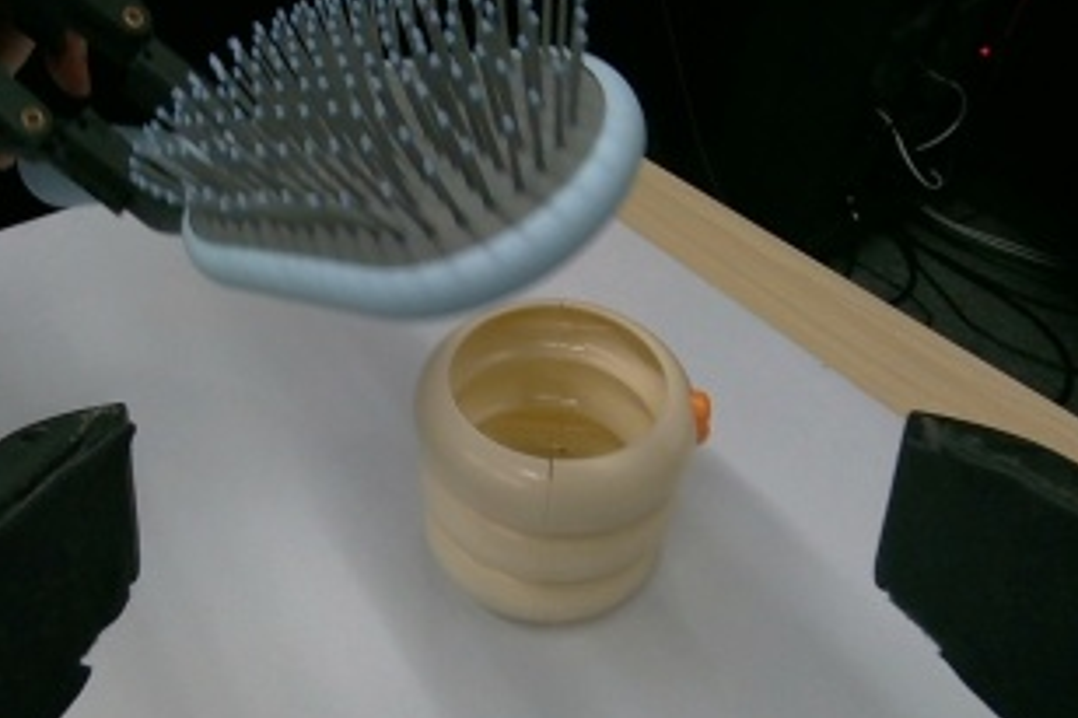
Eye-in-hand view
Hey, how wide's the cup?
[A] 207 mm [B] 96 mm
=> [B] 96 mm
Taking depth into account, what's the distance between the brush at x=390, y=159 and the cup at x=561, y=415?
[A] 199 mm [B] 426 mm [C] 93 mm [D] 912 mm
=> [A] 199 mm
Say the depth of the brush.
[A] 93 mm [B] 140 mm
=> [B] 140 mm
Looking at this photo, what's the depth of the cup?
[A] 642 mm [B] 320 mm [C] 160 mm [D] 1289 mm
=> [B] 320 mm
